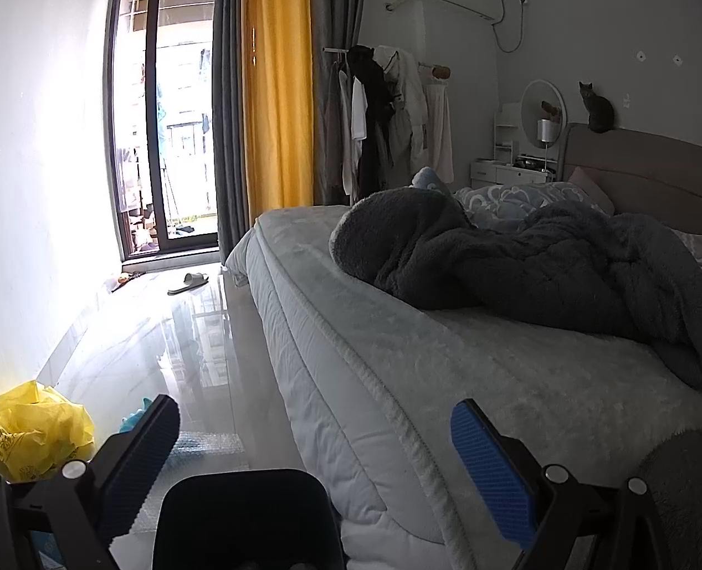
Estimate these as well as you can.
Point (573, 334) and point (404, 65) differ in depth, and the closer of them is point (573, 334).
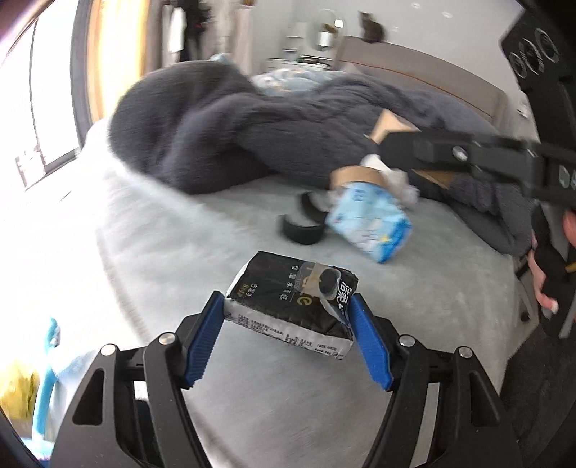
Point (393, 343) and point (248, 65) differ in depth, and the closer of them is point (393, 343).
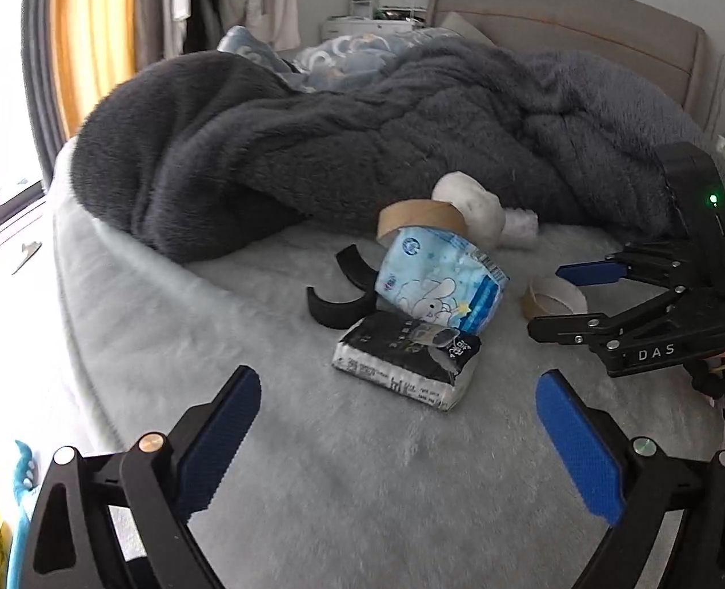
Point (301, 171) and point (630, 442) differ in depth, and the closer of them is point (630, 442).
